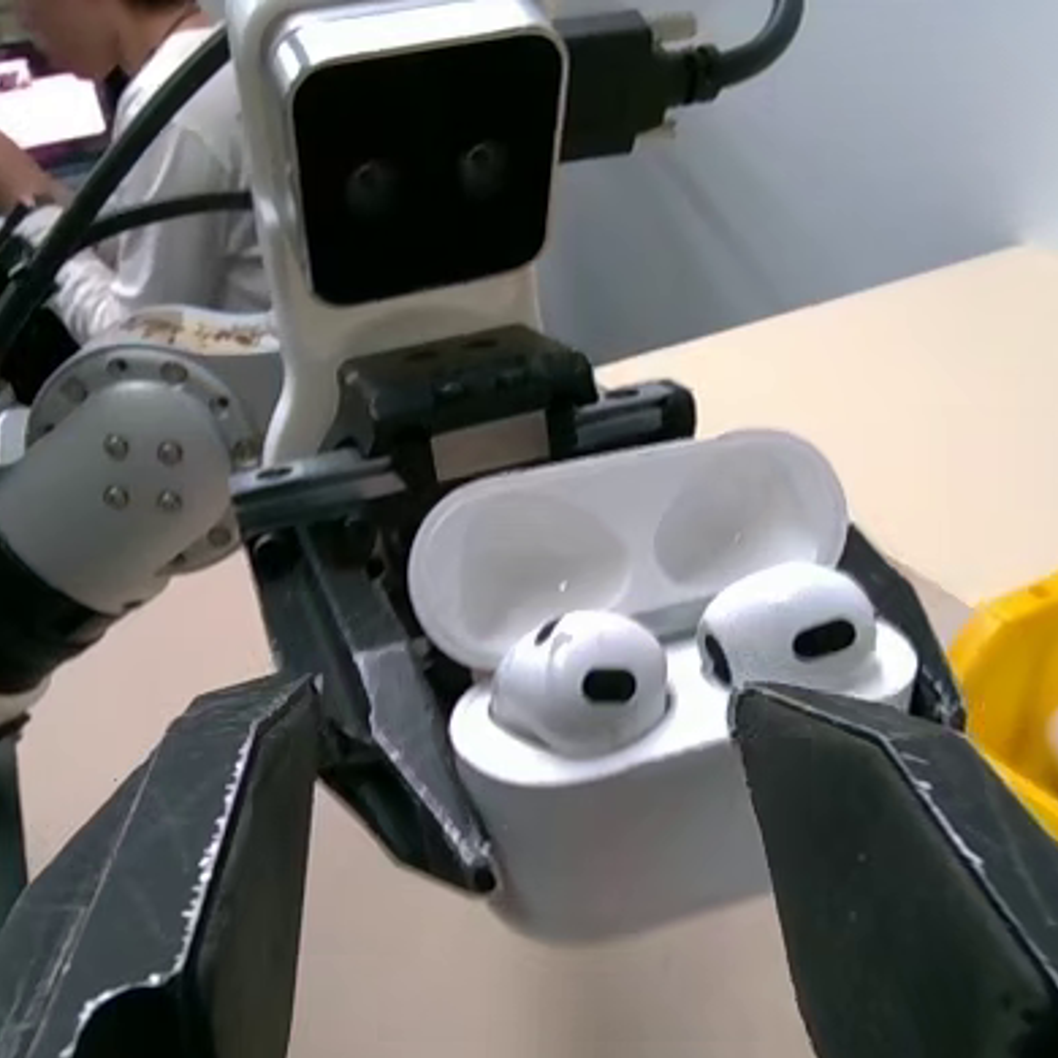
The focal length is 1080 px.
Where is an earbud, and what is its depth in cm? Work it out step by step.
Location: (581, 684)
Endpoints: (495, 683), (665, 683)
Span in pixels = 665 − 495 = 170 px
Real span ≈ 1.8 cm
Depth = focal length × real span / span in pixels = 1080 × 1.8 / 170 = 11.4 cm
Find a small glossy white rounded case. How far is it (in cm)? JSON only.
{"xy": [622, 842], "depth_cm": 11.4}
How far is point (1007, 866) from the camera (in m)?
0.066
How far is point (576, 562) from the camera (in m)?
0.123
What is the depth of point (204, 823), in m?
0.068
